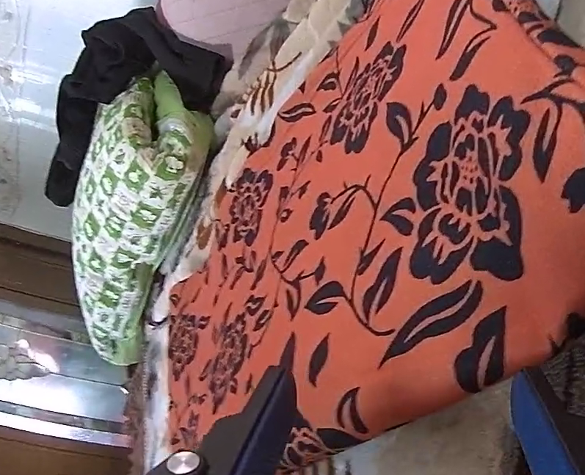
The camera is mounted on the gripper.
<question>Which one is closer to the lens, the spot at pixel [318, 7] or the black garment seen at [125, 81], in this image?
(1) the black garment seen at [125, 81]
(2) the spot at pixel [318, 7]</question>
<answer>2</answer>
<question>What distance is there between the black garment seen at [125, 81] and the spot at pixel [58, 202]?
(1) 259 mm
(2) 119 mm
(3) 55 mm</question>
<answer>1</answer>
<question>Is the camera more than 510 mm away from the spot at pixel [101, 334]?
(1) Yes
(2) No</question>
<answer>1</answer>
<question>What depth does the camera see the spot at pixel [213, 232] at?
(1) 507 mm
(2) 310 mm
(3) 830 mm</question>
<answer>1</answer>
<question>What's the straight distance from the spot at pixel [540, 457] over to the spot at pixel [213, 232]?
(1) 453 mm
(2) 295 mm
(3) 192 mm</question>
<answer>1</answer>
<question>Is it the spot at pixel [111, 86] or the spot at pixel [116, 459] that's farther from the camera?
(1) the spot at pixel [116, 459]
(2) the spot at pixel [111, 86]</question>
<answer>1</answer>
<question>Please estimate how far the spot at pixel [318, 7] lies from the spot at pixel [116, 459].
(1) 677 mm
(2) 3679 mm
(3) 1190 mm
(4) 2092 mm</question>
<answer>3</answer>
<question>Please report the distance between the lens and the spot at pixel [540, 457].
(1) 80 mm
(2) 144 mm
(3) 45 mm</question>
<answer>1</answer>
